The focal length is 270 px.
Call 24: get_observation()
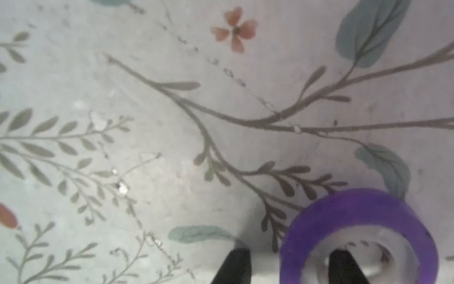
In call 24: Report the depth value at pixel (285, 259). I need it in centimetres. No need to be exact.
Roughly 9 centimeters.
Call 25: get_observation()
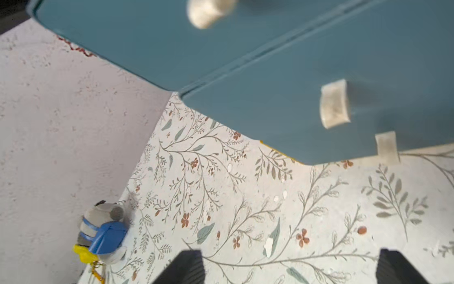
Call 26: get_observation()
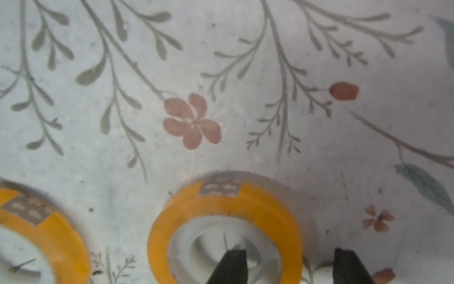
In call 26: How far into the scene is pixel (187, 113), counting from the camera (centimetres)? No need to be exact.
Roughly 9 centimeters.
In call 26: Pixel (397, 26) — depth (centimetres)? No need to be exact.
Roughly 6 centimeters.
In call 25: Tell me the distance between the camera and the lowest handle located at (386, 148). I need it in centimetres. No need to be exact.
Roughly 17 centimeters.
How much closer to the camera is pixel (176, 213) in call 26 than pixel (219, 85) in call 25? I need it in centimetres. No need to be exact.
6 centimeters.
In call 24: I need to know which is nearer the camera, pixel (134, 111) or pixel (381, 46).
Pixel (381, 46).
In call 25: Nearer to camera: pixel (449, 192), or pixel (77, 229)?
Pixel (449, 192).
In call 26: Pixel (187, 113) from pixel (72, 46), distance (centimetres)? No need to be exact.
Roughly 4 centimeters.
